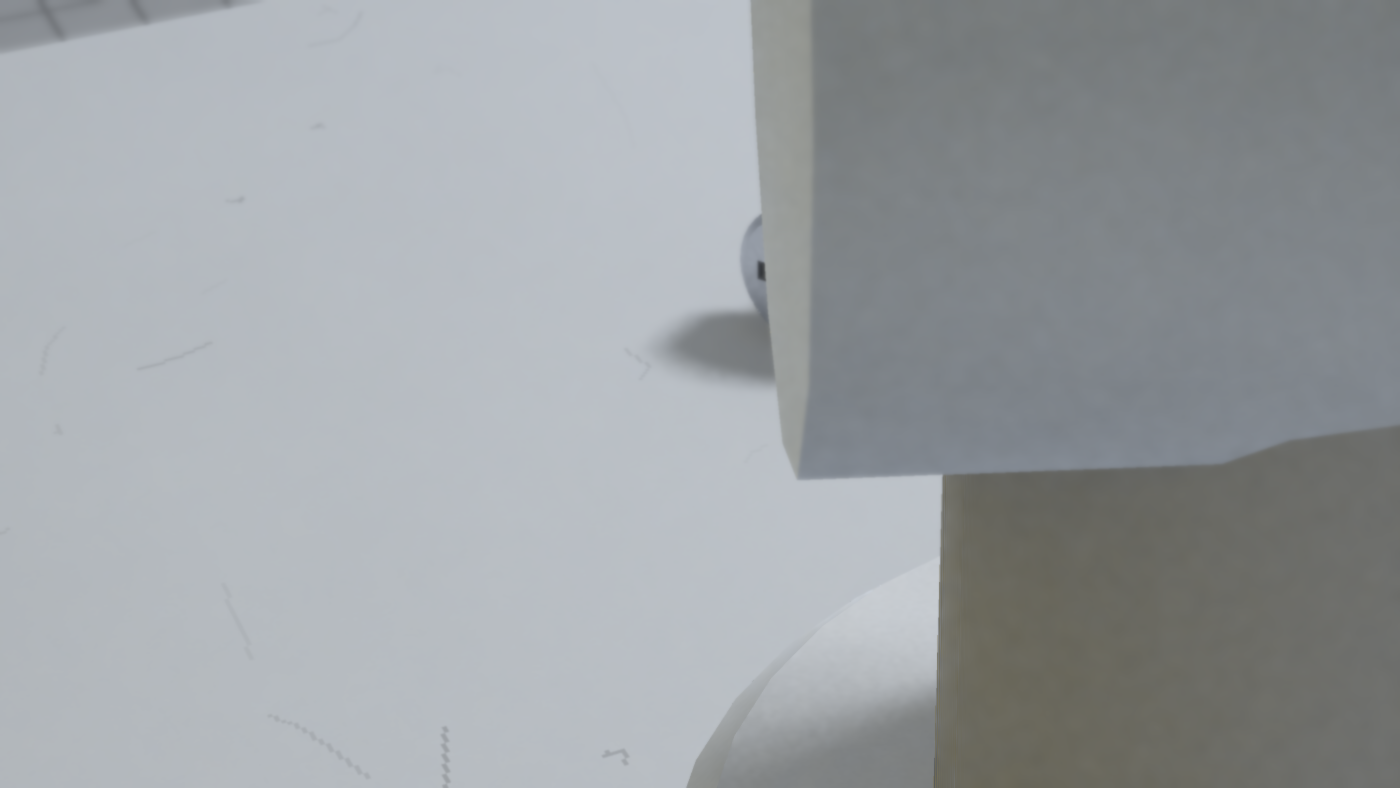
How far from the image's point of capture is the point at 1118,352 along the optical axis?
191 mm

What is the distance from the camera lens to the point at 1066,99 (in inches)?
6.98

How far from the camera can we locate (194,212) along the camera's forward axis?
1.468 ft

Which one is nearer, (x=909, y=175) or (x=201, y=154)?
(x=909, y=175)

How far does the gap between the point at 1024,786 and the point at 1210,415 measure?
53 mm

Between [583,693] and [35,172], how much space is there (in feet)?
0.522

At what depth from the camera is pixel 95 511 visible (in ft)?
1.251

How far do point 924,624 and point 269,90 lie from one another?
0.709ft

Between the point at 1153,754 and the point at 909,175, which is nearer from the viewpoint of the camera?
the point at 909,175

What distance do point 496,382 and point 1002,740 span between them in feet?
0.564

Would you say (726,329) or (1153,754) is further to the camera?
(726,329)

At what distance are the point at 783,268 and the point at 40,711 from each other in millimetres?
159

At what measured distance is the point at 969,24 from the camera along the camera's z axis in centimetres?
17.6

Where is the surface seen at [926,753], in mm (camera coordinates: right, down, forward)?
(22, 34, 283)

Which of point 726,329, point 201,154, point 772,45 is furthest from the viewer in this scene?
point 201,154

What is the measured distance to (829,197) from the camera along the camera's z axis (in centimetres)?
18.1

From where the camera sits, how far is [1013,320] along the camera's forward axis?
0.620ft

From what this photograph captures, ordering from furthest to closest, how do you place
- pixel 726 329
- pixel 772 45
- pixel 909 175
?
pixel 726 329, pixel 772 45, pixel 909 175

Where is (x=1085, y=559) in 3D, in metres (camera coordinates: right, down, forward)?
(0.029, 0.013, 0.224)

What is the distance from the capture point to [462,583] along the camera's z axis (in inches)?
14.43

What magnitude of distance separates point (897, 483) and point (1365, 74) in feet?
0.683

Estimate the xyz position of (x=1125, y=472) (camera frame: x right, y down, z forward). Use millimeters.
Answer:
(31, 6, 218)

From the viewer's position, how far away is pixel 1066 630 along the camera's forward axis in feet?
0.754
